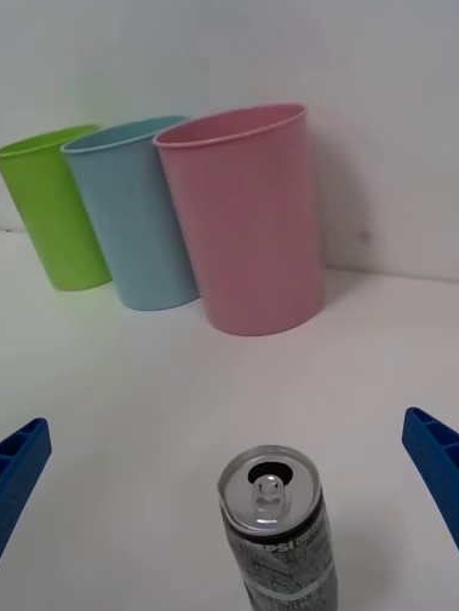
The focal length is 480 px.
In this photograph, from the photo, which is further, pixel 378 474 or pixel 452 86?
pixel 452 86

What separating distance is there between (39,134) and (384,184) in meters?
0.621

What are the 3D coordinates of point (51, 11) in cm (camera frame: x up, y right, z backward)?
(43.3, -26.2, -67.7)

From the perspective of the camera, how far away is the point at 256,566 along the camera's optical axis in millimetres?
243

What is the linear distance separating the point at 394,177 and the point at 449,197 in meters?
0.063

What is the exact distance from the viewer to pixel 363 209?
0.573 meters

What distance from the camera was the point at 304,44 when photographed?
1.670 ft

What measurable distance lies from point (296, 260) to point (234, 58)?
26.4 cm

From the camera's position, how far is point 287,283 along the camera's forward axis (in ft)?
1.672

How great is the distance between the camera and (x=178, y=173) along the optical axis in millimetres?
461

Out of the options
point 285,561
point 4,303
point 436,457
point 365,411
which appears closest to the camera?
point 436,457

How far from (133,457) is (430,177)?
1.364 feet

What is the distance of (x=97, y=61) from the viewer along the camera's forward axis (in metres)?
0.676

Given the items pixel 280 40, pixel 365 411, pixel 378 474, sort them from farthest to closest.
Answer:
pixel 280 40
pixel 365 411
pixel 378 474

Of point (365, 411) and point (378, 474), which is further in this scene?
point (365, 411)

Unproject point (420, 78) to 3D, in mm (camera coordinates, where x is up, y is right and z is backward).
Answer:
(227, 191, -466)

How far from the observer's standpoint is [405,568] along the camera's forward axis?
29.2cm

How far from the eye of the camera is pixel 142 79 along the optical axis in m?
0.651

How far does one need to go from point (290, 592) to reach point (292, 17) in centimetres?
52.6

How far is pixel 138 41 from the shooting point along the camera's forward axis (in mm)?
621

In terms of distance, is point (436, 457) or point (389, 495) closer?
point (436, 457)

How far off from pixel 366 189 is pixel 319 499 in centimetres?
41.6

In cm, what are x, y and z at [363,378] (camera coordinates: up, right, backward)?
(-6.7, 12.4, -44.5)
